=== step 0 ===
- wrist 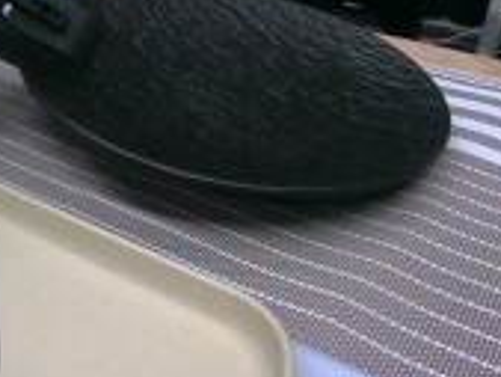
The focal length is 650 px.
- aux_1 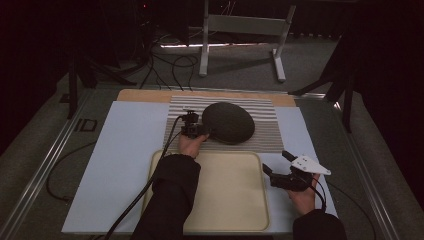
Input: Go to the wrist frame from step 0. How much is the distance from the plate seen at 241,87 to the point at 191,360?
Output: 7.2 inches
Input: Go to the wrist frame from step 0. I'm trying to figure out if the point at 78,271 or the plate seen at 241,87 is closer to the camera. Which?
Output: the point at 78,271
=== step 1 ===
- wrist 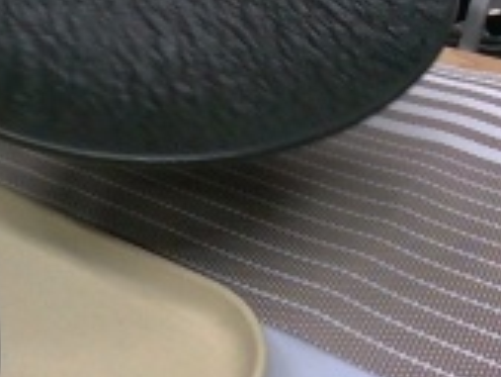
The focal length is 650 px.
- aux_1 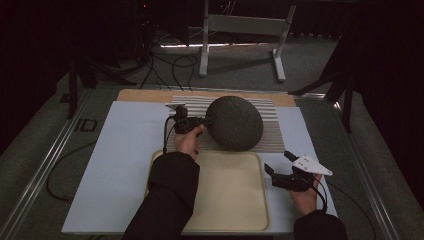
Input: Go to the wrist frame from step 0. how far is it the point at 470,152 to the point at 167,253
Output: 6.3 inches
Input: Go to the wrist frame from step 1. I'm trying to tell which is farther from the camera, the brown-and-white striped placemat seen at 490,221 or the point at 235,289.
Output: the brown-and-white striped placemat seen at 490,221
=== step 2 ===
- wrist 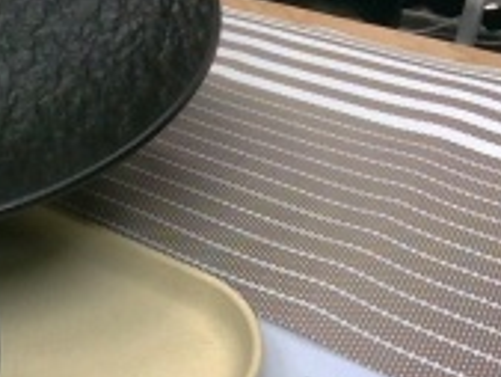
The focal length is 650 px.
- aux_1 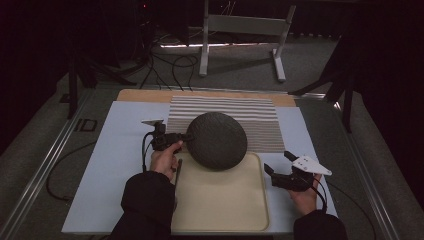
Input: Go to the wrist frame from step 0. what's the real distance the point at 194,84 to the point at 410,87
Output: 4.4 inches
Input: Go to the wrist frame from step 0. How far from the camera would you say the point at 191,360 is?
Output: 7.9 inches
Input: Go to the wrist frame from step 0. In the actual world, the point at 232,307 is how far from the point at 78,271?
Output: 2.4 inches
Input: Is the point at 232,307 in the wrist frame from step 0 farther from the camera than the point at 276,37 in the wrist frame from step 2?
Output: no
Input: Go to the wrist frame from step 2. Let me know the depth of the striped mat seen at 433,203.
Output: 10.8 inches
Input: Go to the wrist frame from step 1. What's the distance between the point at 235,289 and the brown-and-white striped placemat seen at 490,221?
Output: 4.5 inches
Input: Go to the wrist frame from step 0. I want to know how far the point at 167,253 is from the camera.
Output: 9.7 inches
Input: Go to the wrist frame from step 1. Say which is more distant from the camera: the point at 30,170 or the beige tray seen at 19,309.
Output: the point at 30,170
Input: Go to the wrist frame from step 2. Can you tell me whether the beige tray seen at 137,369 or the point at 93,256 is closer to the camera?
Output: the beige tray seen at 137,369
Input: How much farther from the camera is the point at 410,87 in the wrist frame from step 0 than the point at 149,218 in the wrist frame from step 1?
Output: 2.8 inches
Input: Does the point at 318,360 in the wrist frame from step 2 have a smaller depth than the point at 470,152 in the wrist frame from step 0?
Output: yes
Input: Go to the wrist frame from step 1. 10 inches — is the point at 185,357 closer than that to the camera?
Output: yes
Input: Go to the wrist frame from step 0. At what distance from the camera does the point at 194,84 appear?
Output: 13.7 inches
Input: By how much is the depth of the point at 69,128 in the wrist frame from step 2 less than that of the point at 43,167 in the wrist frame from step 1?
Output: 3.0 inches
